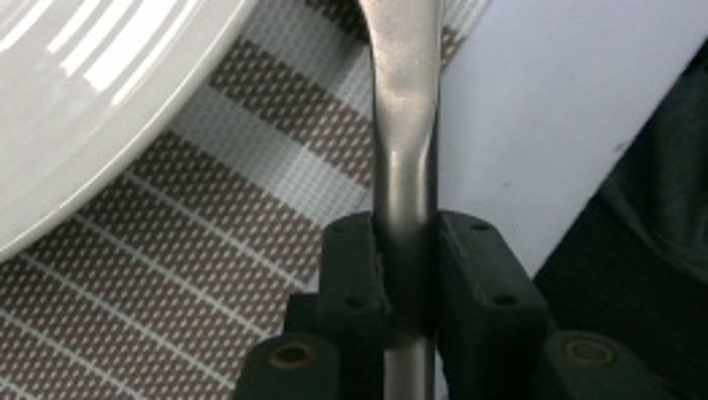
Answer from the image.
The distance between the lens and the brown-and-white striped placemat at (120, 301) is 11.6 centimeters.
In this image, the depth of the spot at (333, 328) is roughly 7.1 centimeters.
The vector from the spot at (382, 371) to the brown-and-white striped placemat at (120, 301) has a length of 6.6 centimeters.
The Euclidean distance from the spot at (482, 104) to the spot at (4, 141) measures 8.1 centimeters.
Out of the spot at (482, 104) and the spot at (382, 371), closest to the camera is the spot at (382, 371).
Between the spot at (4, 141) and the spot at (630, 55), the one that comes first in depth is the spot at (4, 141).
